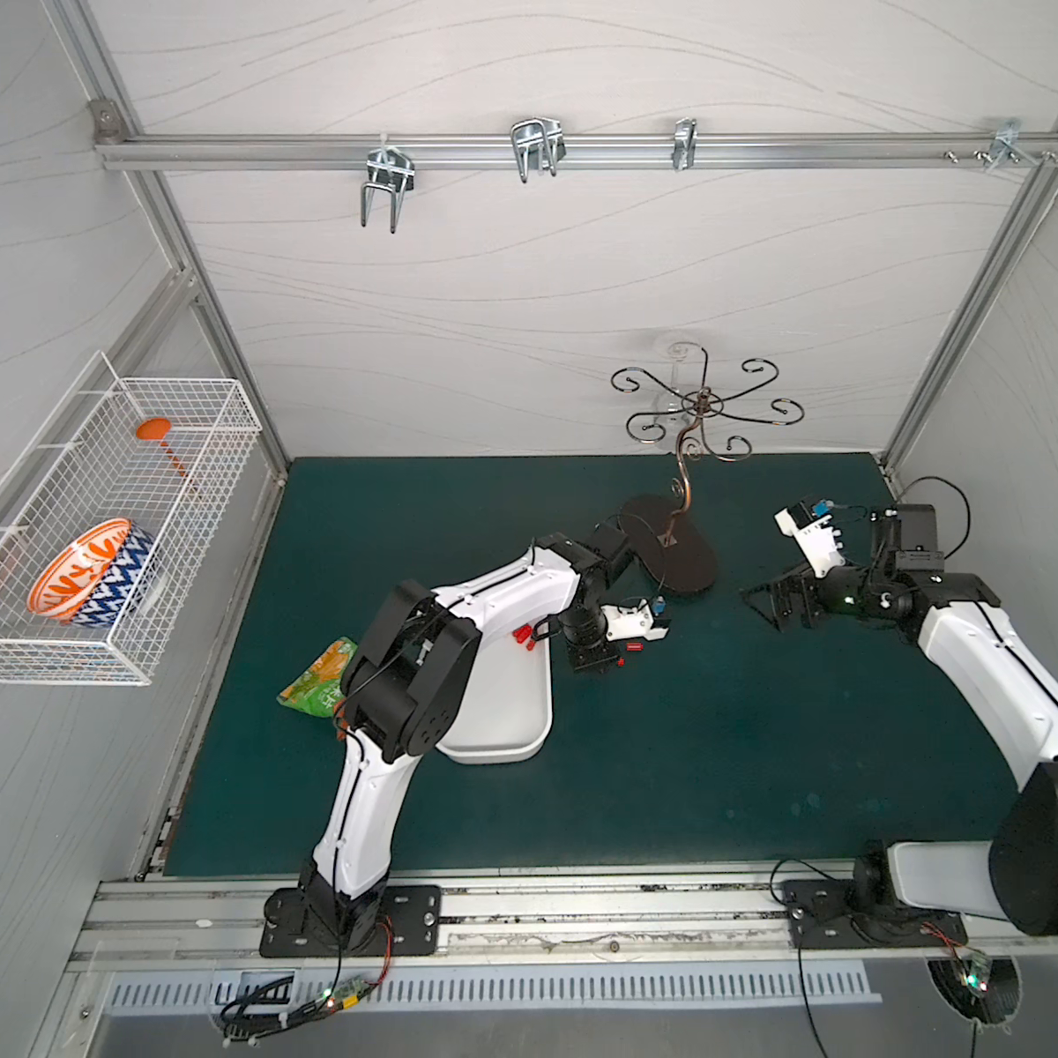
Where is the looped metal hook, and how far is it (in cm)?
(540, 143), 77.9 cm
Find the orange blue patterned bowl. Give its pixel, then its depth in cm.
(89, 586), 58.1 cm
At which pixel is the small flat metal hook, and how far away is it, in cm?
(684, 150), 79.5 cm
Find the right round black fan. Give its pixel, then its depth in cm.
(990, 1004), 72.6 cm
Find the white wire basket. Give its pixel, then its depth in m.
(78, 562), 0.661 m
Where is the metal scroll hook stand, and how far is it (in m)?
(661, 531), 1.086 m
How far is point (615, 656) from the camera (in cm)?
83.4
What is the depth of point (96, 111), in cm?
77.3
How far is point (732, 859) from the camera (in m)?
0.807
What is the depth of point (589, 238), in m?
0.930
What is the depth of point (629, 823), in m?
0.827
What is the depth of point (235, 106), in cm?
80.1
